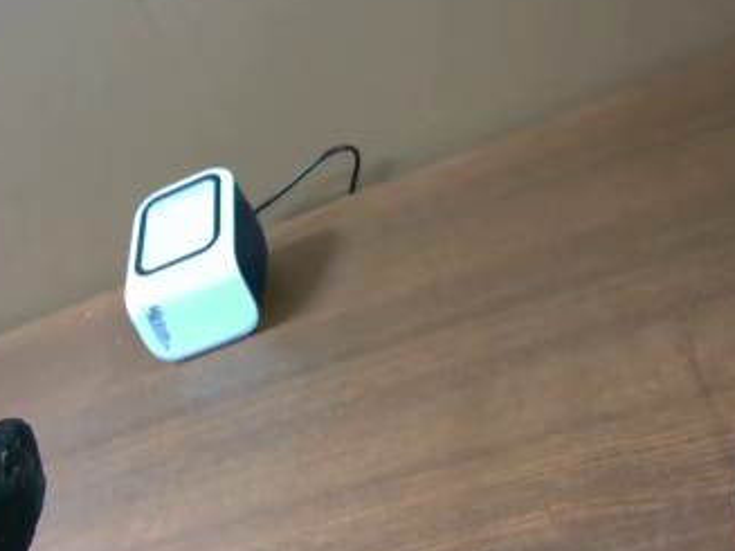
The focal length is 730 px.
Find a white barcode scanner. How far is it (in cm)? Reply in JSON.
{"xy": [198, 237], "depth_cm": 52.2}
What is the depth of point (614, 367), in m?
0.345
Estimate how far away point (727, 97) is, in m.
0.515
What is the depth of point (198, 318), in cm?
50.5
